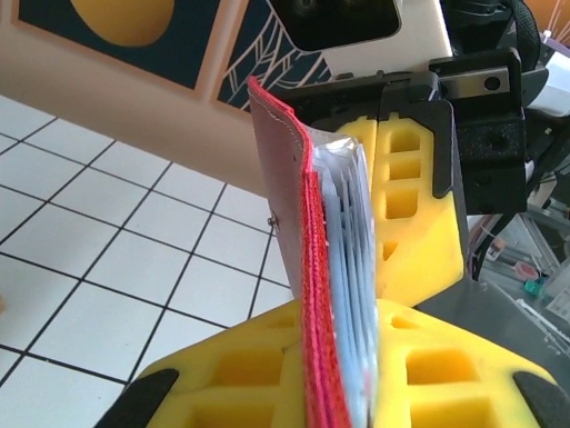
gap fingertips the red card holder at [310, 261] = 0.025 m
